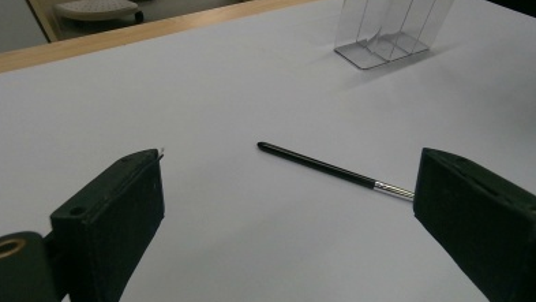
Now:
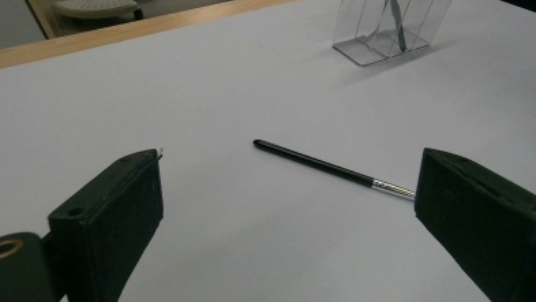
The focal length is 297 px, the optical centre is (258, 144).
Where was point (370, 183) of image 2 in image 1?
[371, 185]
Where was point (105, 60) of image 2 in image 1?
[109, 63]
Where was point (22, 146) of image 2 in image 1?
[28, 148]
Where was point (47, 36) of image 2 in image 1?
[48, 38]
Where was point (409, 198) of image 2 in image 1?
[410, 199]
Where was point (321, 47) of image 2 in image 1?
[322, 50]
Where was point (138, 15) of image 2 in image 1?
[138, 18]
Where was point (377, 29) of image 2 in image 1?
[378, 33]
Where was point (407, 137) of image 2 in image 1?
[407, 139]
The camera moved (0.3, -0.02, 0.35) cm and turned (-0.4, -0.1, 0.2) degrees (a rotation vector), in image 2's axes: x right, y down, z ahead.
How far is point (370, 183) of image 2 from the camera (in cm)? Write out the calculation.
Same point in image 1: (371, 185)
Lens distortion: small
Corrected for the turn = (371, 185) rotated by (0.4, 0.1, -0.2) degrees = (372, 183)
Shift in x = 372 − 370 = 2 px, too small to triangulate
Estimated depth ≈ 23.1 cm
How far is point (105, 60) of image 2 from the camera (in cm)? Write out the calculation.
Same point in image 1: (109, 63)
Lens distortion: small
Corrected for the turn = (109, 63) rotated by (0.4, 0.1, -0.2) degrees = (109, 61)
Shift in x = 109 − 105 = 4 px, too small to triangulate
Estimated depth ≈ 34.5 cm
